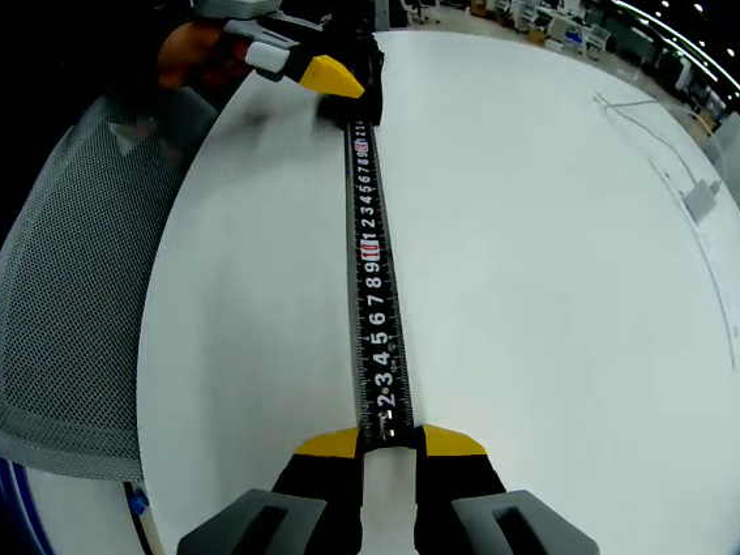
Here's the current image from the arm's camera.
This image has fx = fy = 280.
[request] Give the 3D distance separating the spot at pixel (308, 379) and the spot at pixel (269, 162). Use cm.
[reply] 17.8
[request] In this photo, does the spot at pixel (516, 435) lie less than 20 cm from the point the shot was taken from? (Y/N)
[reply] Y
[request] Give me the depth of the spot at pixel (469, 159). Use cm.
[reply] 19.1
[request] For this photo, is the spot at pixel (597, 153) or the spot at pixel (308, 379) closer to the camera?
[reply] spot at pixel (308, 379)
[request] What's the depth of the spot at pixel (232, 472) in this frame, in cm?
[reply] 11.8
